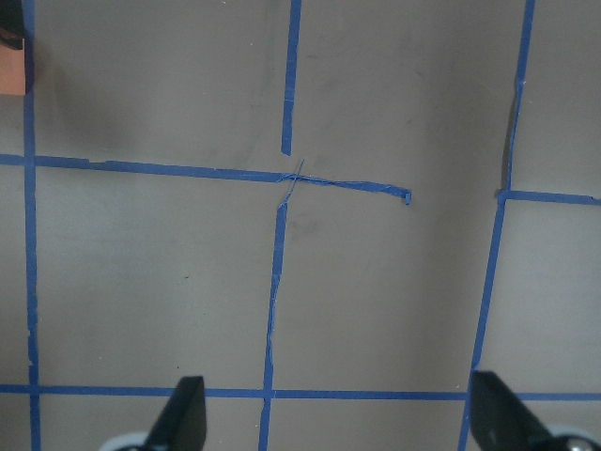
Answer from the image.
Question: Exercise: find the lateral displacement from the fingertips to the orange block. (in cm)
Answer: 27.0 centimetres to the left

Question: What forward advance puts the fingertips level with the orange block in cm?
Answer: About 23.8 centimetres

